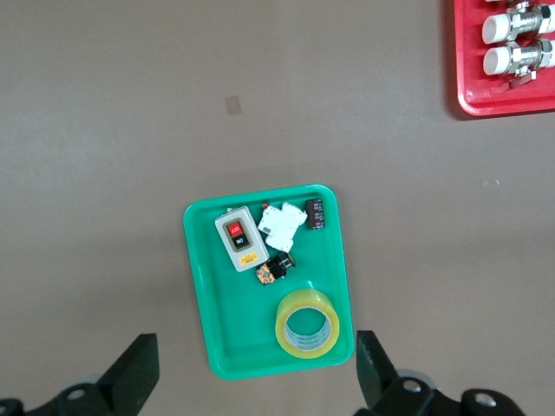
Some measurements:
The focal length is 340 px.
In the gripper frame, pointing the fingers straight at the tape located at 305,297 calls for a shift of 5.3cm to the right and 11.9cm down.
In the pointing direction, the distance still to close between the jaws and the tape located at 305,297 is 39.6cm.
